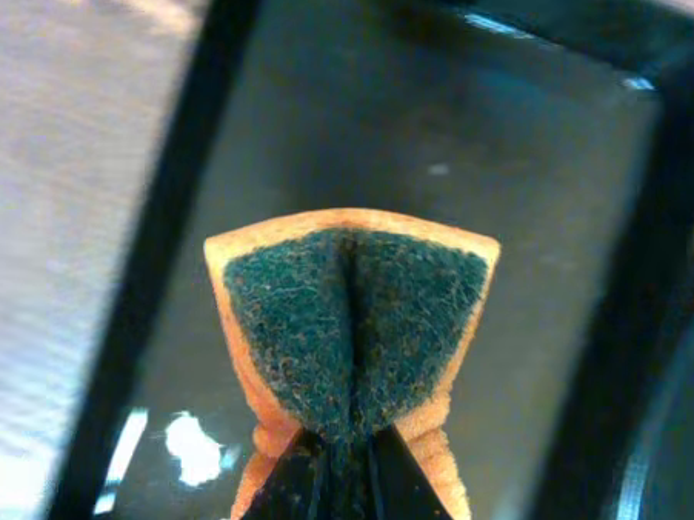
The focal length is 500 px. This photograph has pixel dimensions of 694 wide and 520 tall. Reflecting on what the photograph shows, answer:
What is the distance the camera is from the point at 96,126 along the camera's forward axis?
0.195 m

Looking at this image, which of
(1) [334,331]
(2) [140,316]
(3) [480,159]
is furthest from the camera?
(3) [480,159]

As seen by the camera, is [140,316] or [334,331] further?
[140,316]

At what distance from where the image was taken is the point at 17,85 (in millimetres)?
192

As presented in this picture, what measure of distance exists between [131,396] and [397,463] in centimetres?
15.7

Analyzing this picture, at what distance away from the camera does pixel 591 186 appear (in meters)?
0.212

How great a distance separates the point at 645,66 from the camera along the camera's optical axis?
0.203 metres

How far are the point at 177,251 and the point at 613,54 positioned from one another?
0.632ft

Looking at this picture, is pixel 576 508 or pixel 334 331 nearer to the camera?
pixel 334 331

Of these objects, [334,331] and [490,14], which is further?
[490,14]

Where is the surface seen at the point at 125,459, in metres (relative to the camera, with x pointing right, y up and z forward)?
(-0.088, -0.080, 0.197)

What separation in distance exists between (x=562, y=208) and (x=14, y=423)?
23.9 cm

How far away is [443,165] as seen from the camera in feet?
0.677

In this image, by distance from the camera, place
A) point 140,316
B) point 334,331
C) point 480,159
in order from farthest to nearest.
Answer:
point 480,159, point 140,316, point 334,331

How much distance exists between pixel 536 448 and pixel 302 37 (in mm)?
196

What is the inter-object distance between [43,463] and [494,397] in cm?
18.5

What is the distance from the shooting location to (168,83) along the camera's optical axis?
0.197m

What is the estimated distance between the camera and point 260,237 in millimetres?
90

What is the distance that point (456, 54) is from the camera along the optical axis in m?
0.206

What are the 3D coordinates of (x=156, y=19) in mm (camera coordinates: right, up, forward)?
(-75, 95, 197)

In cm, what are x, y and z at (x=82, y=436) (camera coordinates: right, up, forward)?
(-9.2, -6.1, 17.1)

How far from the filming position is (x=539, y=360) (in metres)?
0.211

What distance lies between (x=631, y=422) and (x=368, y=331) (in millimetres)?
142
